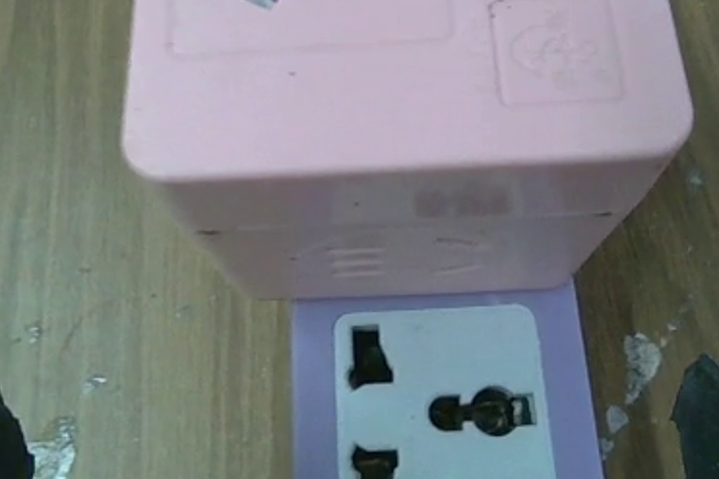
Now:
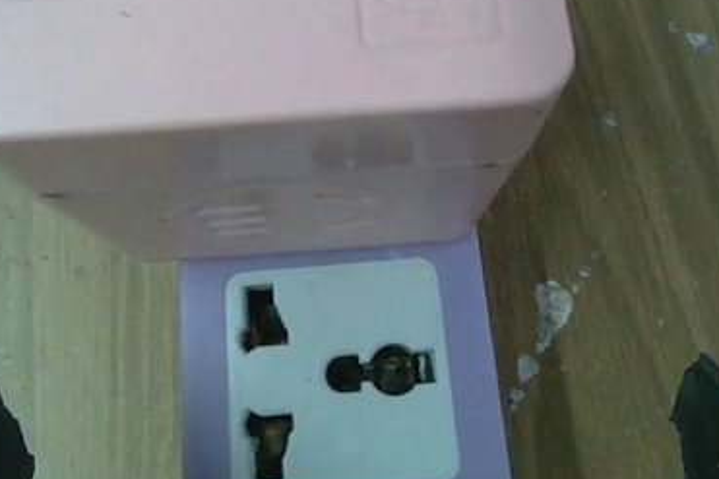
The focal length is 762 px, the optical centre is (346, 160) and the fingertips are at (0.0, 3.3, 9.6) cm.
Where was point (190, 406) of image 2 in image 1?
[300, 439]
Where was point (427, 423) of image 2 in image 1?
[527, 465]
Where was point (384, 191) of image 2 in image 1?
[500, 238]
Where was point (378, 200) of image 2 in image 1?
[492, 247]
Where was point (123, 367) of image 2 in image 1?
[224, 402]
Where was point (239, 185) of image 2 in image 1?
[372, 228]
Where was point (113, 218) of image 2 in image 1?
[248, 256]
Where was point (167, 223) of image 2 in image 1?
[296, 263]
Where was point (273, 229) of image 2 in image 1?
[388, 272]
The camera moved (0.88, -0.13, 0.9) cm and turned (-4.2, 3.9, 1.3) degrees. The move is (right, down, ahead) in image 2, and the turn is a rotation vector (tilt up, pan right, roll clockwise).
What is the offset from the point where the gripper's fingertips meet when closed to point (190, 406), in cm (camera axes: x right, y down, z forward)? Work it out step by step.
Same point in image 1: (300, 439)
Lens distortion: small
Without the rotation = (300, 439) rotated by (4.2, -3.9, -1.3) degrees = (255, 380)
Shift in x = 255 - 190 = 65 px
Pixels from centre = 255 - 346 = -91 px
Depth = (focal length × move right - pixels from centre × move ahead) / shift = (762 × 0.88 - (-91) × 0.9) / 65 = (670.56 - (-81.9)) / 65 = 752.46 / 65 = 11.6 cm
Right of the camera = (x - centre x) × depth / focal length = (190 - 346) × 11.6 / 762 = -2.4 cm
Down from the camera = (y - centre y) × depth / focal length = (406 - 160) × 11.6 / 762 = 3.7 cm
Offset = (right, down, depth) - fingertips = (-2.4, 3.7, 11.6) - (0.0, 3.3, 9.6) = (-2.4, 0.4, 2.0) cm
If I closed now, would that point be between the fingertips? no
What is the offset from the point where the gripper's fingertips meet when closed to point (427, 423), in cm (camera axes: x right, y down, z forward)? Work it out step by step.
Same point in image 1: (527, 465)
Lens distortion: small
Without the rotation = (527, 465) rotated by (4.2, -3.9, -1.3) degrees = (475, 395)
Shift in x = 475 - 427 = 48 px
Pixels from centre = 475 - 346 = 129 px
Depth = (focal length × move right - pixels from centre × move ahead) / shift = (762 × 0.88 - 129 × 0.9) / 48 = (670.56 - 116.1) / 48 = 554.46 / 48 = 11.6 cm
Right of the camera = (x - centre x) × depth / focal length = (427 - 346) × 11.6 / 762 = 1.2 cm
Down from the camera = (y - centre y) × depth / focal length = (423 - 160) × 11.6 / 762 = 4.0 cm
Offset = (right, down, depth) - fingertips = (1.2, 4.0, 11.6) - (0.0, 3.3, 9.6) = (1.2, 0.7, 2.0) cm
If I closed now, would that point be between the fingertips? maybe
